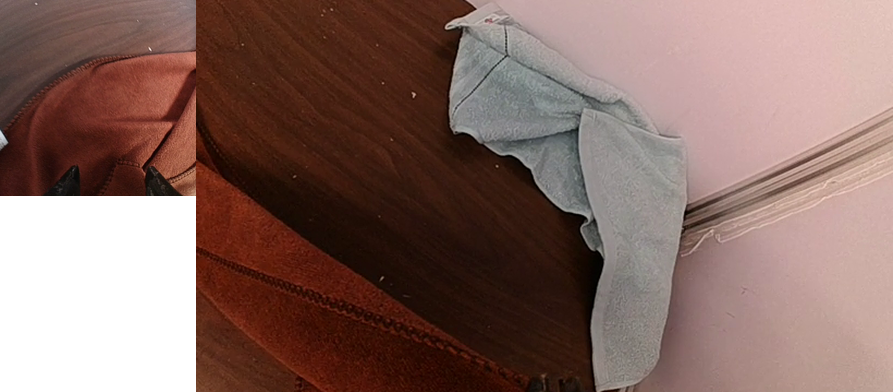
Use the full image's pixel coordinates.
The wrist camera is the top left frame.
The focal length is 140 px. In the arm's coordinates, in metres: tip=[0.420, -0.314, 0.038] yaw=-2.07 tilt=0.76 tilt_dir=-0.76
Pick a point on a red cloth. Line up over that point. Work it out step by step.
Red cloth: at (120, 102)
Spot straight below the gripper: (106, 167)
Offset right in the image: about 0.014 m
Offset up in the image: about 0.064 m
Image right, in the arm's axes = (cos(yaw), sin(yaw)) = (cos(-2.07), sin(-2.07)) = (-0.479, -0.878)
Image up, in the arm's axes = (-sin(yaw), cos(yaw)) = (0.878, -0.479)
Move = offset right * image right + offset up * image up = 0.014 * (-0.479, -0.878) + 0.064 * (0.878, -0.479) = (0.049, -0.043) m
Goal = tip + move = (0.420, -0.314) + (0.049, -0.043) = (0.469, -0.357) m
Distance to move = sqrt(0.049^2 + (-0.043)^2) = 0.065 m
Lined up to begin with (within 0.02 m)? 0.065 >= 0.02, so no
